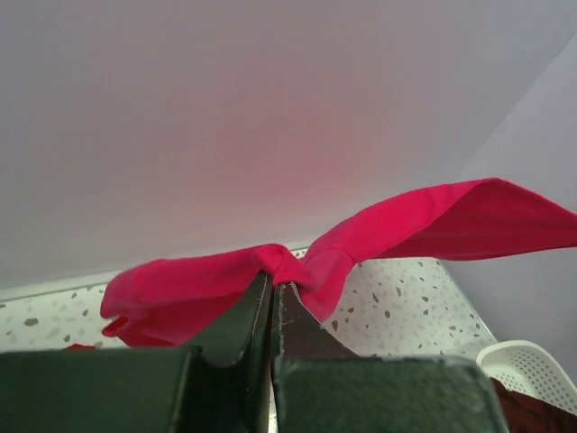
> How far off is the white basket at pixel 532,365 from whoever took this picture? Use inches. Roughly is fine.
31 inches
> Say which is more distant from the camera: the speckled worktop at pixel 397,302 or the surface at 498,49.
the speckled worktop at pixel 397,302
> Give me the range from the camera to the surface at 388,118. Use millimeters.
660 millimeters
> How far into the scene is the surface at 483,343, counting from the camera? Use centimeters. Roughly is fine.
84 centimeters
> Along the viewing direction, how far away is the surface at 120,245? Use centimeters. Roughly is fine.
64 centimeters
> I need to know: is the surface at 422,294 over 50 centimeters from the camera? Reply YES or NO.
YES
